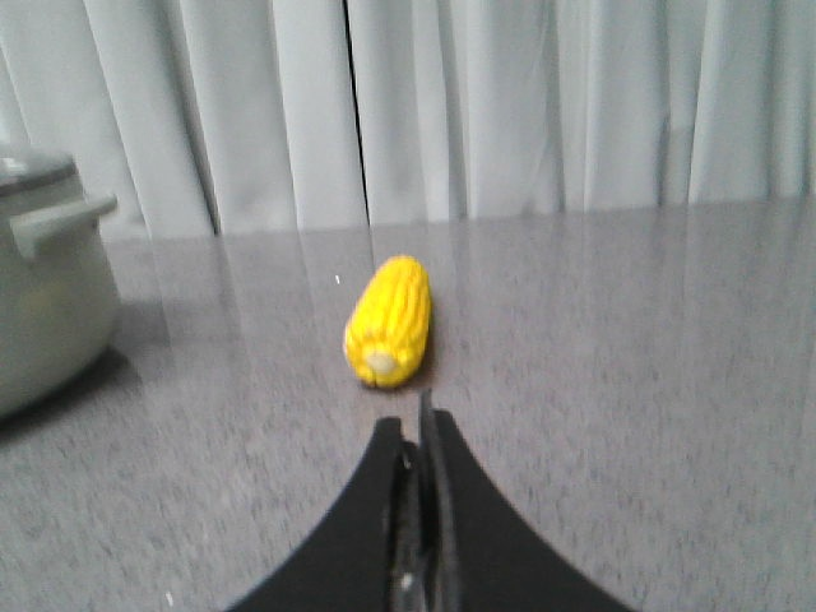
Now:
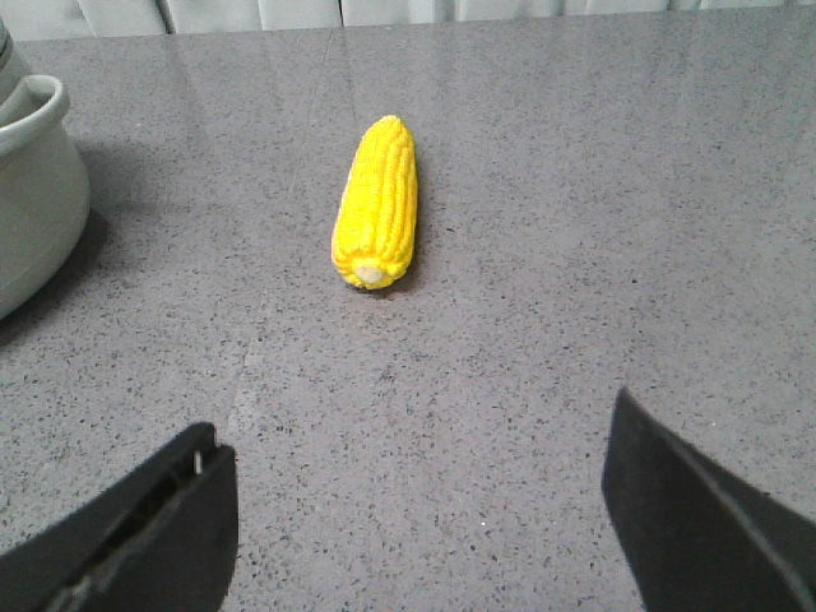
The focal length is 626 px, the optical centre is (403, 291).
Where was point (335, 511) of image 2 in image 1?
hidden
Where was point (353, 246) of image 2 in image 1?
[365, 330]
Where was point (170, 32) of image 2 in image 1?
[217, 233]
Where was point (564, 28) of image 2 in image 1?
[565, 219]
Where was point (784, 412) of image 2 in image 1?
out of view
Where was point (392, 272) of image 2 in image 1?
[403, 361]
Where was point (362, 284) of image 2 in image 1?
[373, 378]
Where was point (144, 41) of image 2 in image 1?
[193, 240]
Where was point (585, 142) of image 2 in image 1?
[593, 284]
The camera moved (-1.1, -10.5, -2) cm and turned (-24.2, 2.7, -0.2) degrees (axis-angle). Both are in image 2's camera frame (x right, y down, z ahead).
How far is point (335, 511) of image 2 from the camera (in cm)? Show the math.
Match in image 1: hidden, so can't triangulate
Estimated depth ~ 29.9 cm
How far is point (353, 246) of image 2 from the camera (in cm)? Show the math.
Match in image 1: (365, 330)
Lens distortion: small
Corrected for the turn = (365, 330) rotated by (24.2, -2.7, 0.2) degrees = (332, 55)
Disparity in y = 55 - 246 = -191 px
Pixels from centre = 55 - 291 = -236 px
Depth = (focal length * move down - pixels from centre * move ahead) / disparity = (626 * (-10.5) - (-236) * (-2)) / (-191) = (-6573 - 472) / (-191) = -7045 / (-191) = 36.9 cm
